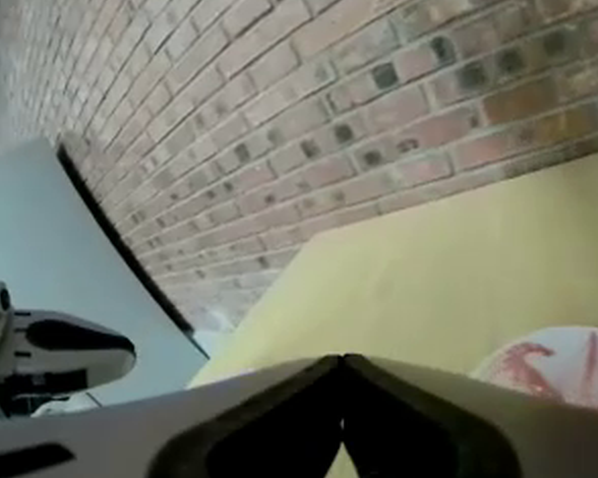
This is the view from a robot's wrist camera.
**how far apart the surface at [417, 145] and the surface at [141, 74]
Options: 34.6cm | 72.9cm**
72.9cm

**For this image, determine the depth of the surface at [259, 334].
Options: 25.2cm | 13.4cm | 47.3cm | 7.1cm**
47.3cm

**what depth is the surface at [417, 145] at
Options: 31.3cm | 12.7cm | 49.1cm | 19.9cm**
49.1cm

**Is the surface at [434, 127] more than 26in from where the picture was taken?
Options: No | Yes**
No

